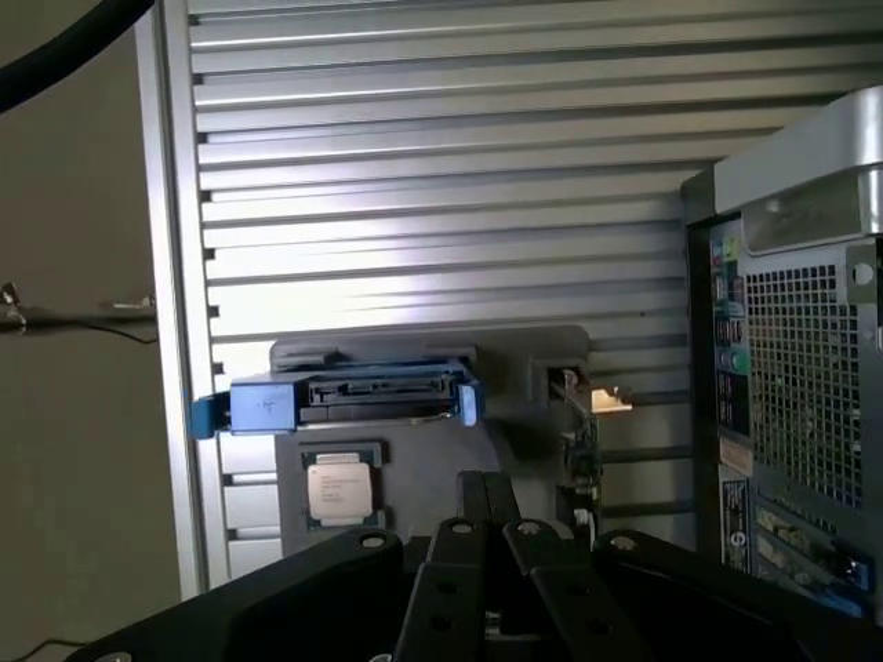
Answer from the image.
For the square silver processor chip, the width is 4.2cm.
